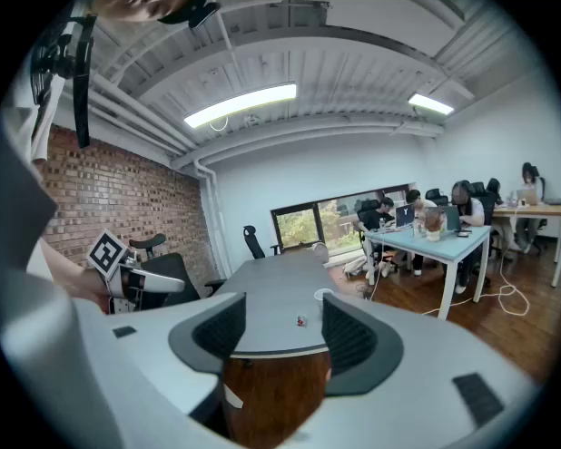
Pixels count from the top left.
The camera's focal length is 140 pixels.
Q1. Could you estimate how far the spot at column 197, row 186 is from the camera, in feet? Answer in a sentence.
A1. It's 8.4 feet away.

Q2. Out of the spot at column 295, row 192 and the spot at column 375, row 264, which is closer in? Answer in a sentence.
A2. That would be the spot at column 375, row 264.

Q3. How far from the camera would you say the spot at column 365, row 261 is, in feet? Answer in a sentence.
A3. That's 6.5 feet.

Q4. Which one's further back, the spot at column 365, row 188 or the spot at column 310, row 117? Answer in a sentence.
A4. That's the spot at column 365, row 188.

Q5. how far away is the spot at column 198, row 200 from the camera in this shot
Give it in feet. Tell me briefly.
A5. Roughly 8.2 feet.

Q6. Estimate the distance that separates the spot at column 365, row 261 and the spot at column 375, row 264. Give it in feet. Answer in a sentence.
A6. I'd say 0.8 feet.

